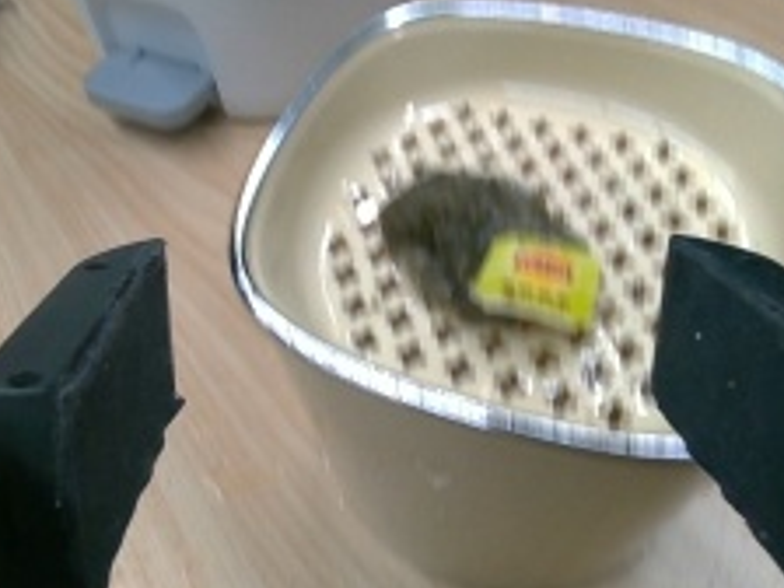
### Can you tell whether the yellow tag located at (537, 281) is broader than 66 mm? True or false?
false

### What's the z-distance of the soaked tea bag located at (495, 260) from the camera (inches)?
7.8 in

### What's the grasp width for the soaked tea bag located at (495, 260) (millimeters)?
59 mm

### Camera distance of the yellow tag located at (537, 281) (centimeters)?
19.1 cm

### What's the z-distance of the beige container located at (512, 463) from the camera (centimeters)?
16.3 cm

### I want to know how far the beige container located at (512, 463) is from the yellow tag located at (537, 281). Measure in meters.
0.048 m

